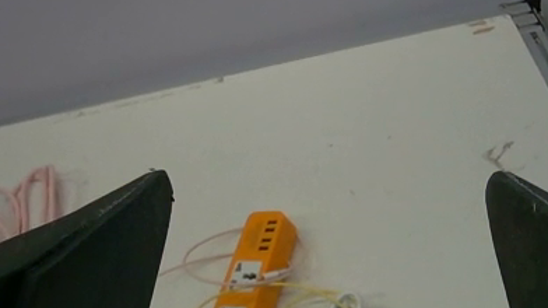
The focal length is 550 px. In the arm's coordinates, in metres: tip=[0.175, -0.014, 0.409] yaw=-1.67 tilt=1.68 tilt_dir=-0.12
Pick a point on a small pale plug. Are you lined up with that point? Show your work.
Small pale plug: at (276, 273)
Going straight down, the gripper lands: below the picture
Offset right in the picture: about -0.141 m
Offset up in the picture: about 0.197 m
Picture right, in the arm's axes = (cos(yaw), sin(yaw)) = (cos(-1.67), sin(-1.67)) = (-0.099, -0.995)
Picture up, in the arm's axes = (-sin(yaw), cos(yaw)) = (0.995, -0.099)
Move = offset right * picture right + offset up * picture up = -0.141 * (-0.099, -0.995) + 0.197 * (0.995, -0.099) = (0.210, 0.121) m
Target = tip + move = (0.175, -0.014) + (0.210, 0.121) = (0.385, 0.107) m
Distance to move = sqrt(0.210^2 + 0.121^2) = 0.242 m
Lined up (within 0.02 m)? 0.242 >= 0.02, so no
